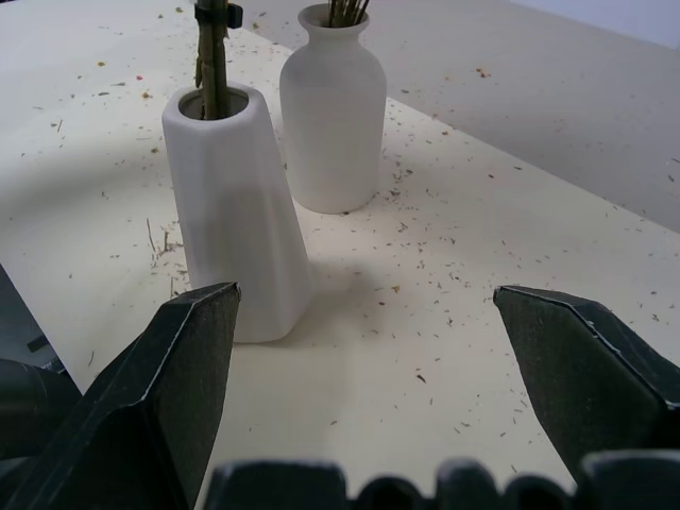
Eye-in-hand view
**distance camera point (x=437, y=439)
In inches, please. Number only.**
8.9

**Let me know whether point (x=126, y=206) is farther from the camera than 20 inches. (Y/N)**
N

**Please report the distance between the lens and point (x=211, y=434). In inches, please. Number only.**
3.1

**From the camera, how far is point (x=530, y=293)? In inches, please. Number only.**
3.5

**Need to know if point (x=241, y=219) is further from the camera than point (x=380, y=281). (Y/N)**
N

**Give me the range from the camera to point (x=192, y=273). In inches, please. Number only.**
8.8

